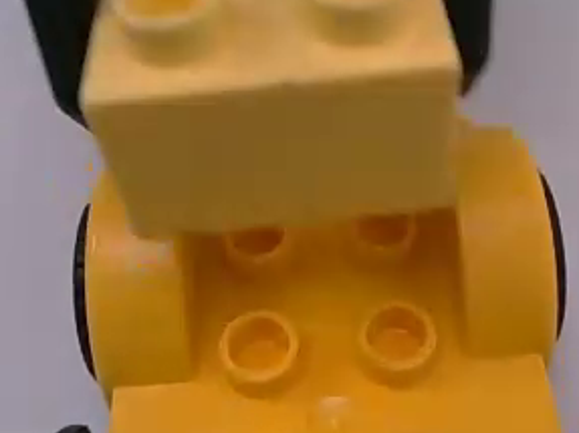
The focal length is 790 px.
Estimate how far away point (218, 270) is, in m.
0.103
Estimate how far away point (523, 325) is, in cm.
9.6
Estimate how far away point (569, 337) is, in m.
0.118
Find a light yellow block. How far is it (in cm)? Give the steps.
Position in the image: (273, 71)
Edges: (86, 65), (448, 31)
Size in pixels = sqrt((448 - 86)**2 + (65 - 31)**2) = 364 px
True size ~ 3.2 cm
Distance from the camera = focal length * true size / size in pixels = 790 * 3.2 / 364 = 6.9 cm
